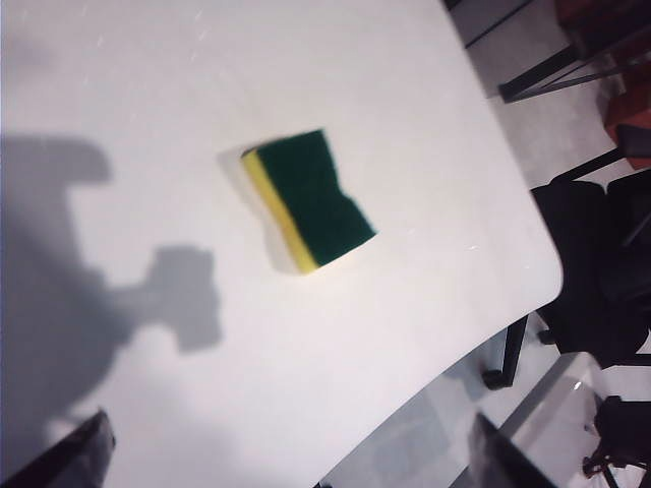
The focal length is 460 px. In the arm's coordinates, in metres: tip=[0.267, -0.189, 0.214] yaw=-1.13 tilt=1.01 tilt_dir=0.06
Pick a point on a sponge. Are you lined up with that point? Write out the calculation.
Sponge: at (305, 198)
Where the gripper would land if it went straight down: (117, 431)
Gap right in the image ≈ 0.100 m
Gap up in the image ≈ 0.173 m
Image right, in the arm's axes = (cos(yaw), sin(yaw)) = (cos(-1.13), sin(-1.13)) = (0.427, -0.904)
Image up, in the arm's axes = (-sin(yaw), cos(yaw)) = (0.904, 0.427)
Move = gap right × image right + gap up × image up = 0.100 × (0.427, -0.904) + 0.173 × (0.904, 0.427) = (0.199, -0.017) m
Goal = tip + move = (0.267, -0.189) + (0.199, -0.017) = (0.466, -0.206) m
Distance to move = √(0.199² + (-0.017)²) = 0.200 m
Lined up (within 0.02 m)? 0.200 ≥ 0.02, so no
